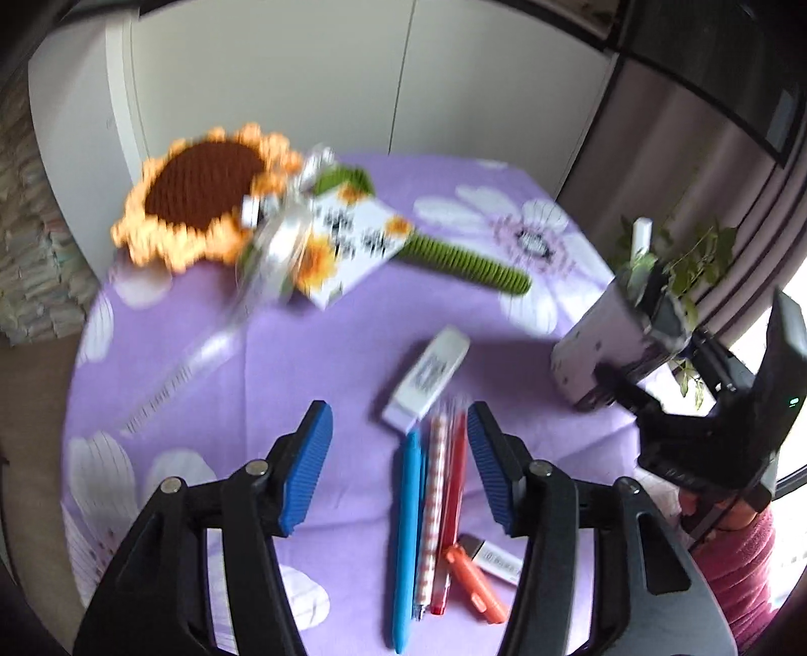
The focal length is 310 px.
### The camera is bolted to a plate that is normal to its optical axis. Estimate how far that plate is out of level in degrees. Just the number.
36

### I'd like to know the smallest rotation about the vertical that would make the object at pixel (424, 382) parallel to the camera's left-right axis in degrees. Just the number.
55

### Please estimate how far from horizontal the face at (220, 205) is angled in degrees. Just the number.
52

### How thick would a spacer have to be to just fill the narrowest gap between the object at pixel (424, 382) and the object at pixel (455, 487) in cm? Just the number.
1.5

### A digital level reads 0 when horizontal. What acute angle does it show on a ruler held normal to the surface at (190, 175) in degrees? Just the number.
61

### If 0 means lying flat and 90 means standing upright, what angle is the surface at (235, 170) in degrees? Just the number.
40

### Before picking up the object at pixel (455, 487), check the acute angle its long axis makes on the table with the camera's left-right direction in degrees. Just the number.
83

